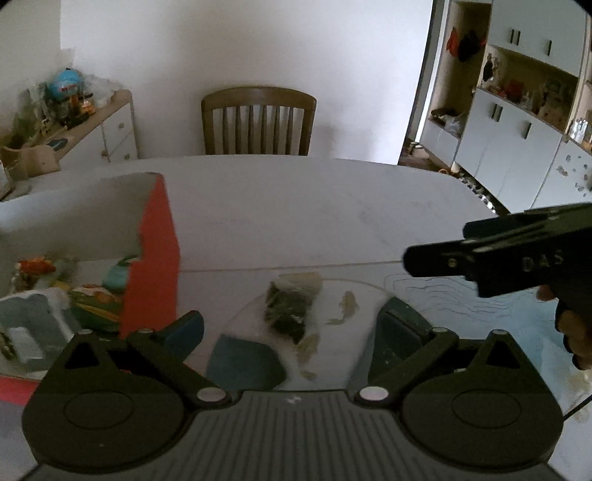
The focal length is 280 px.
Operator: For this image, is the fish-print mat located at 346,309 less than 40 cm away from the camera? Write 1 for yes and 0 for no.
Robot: 1
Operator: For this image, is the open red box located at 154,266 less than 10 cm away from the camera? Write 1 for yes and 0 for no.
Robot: 0
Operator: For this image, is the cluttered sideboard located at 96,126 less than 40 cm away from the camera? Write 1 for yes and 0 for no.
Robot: 0
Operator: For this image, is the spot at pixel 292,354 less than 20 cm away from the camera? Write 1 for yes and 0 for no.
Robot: 0
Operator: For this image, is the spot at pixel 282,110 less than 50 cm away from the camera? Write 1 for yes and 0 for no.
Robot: 0
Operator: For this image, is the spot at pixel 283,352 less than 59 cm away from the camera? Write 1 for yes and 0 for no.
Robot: 1
